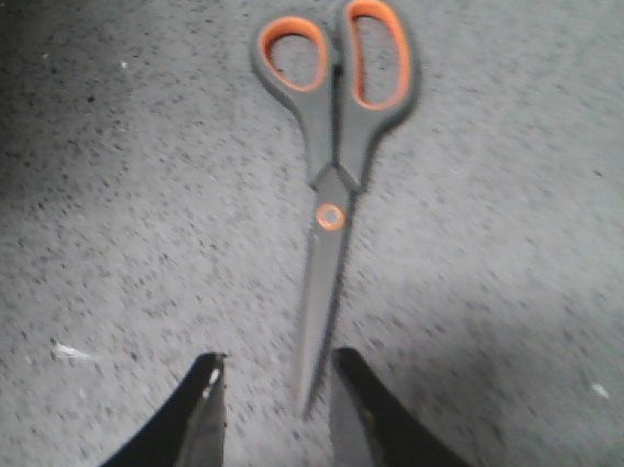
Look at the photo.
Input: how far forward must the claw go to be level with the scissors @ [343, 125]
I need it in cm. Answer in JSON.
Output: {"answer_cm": 14.6}
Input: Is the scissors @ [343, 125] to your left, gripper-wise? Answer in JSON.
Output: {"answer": false}
